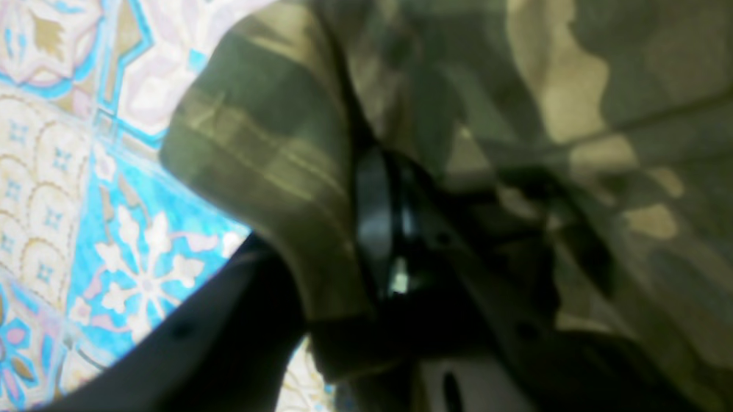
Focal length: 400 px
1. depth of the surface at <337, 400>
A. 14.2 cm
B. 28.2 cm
A. 14.2 cm
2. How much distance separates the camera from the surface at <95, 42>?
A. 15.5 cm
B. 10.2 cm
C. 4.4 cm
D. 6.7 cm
A. 15.5 cm
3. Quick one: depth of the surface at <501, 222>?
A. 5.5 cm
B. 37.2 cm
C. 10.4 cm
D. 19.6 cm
C. 10.4 cm
